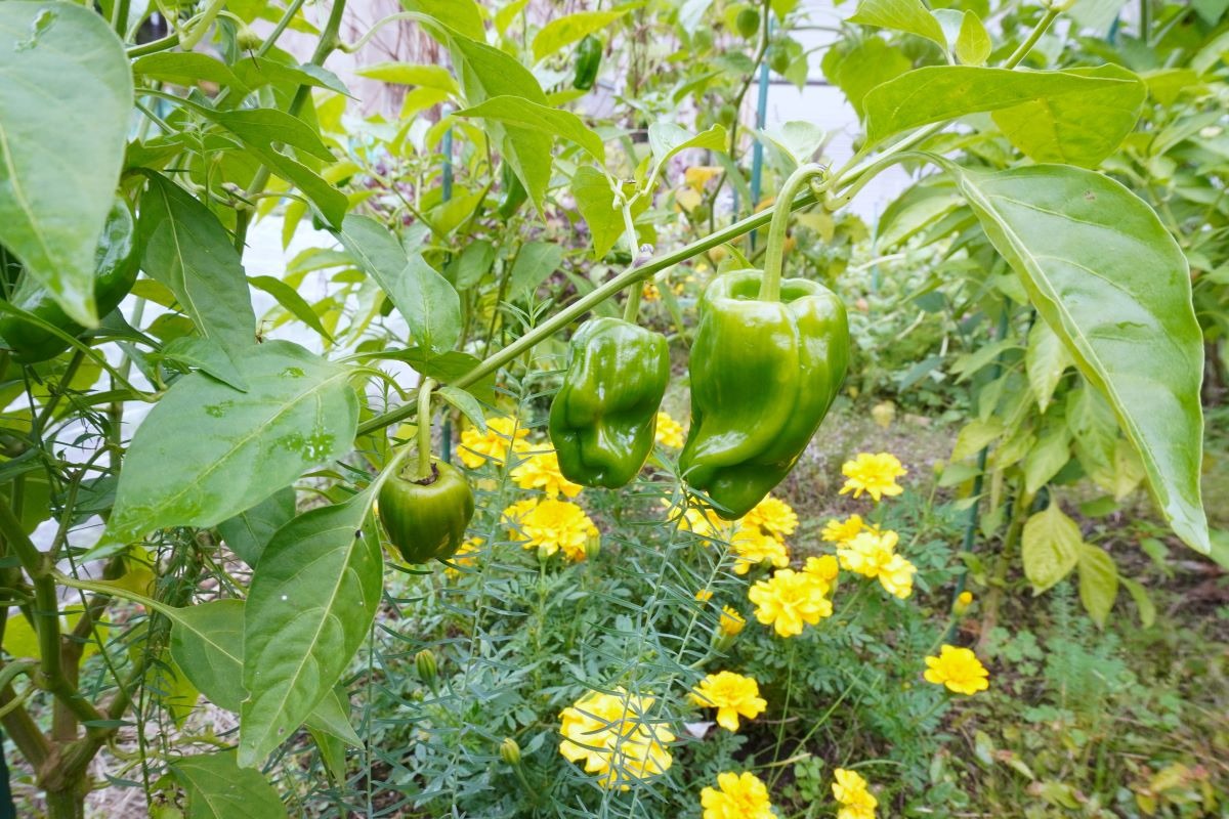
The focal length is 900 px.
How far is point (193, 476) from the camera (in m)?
0.249
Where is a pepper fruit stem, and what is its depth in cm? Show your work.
Location: (780, 228)
Opposite edges: (761, 300), (803, 165)
Span in pixels = √((803 − 761)² + (300 − 165)²) = 141 px
Physical span ≈ 4.9 cm
Distance from the camera = focal length × physical span / span in pixels = 900 × 4.9 / 141 = 31.3 cm
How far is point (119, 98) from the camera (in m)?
0.185
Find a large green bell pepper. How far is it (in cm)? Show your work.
Location: (760, 386)
Opposite edges: (718, 513), (792, 281)
Span in pixels = √((792 − 718)² + (513 − 281)²) = 244 px
Physical span ≈ 9.0 cm
Distance from the camera = focal length × physical span / span in pixels = 900 × 9.0 / 244 = 33.2 cm
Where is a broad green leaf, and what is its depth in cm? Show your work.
Location: (1111, 309)
Opposite edges: (1033, 166), (1206, 549)
Span in pixels = √((1206 − 1033)² + (549 − 166)²) = 420 px
Physical span ≈ 12.3 cm
Distance from the camera = focal length × physical span / span in pixels = 900 × 12.3 / 420 = 26.4 cm
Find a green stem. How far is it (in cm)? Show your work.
Location: (588, 305)
Opposite edges: (358, 433), (809, 195)
Span in pixels = √((809 − 358)² + (433 − 195)²) = 510 px
Physical span ≈ 18.7 cm
Distance from the camera = focal length × physical span / span in pixels = 900 × 18.7 / 510 = 33.0 cm
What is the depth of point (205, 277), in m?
0.326
